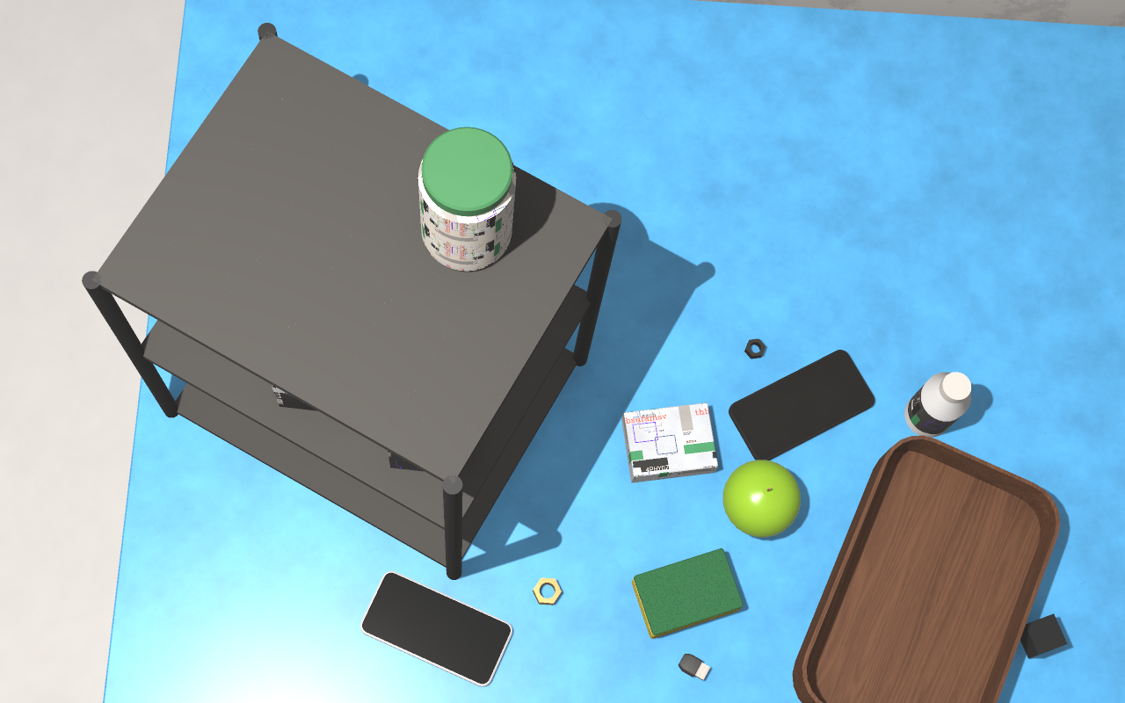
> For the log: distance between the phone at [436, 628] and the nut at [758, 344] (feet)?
1.5
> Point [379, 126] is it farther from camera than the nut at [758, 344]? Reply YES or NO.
NO
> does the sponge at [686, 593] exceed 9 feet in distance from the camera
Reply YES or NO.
NO
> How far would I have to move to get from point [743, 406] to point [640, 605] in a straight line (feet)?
0.8
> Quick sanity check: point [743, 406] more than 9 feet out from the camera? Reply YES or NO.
NO
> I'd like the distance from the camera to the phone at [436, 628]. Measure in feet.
5.7
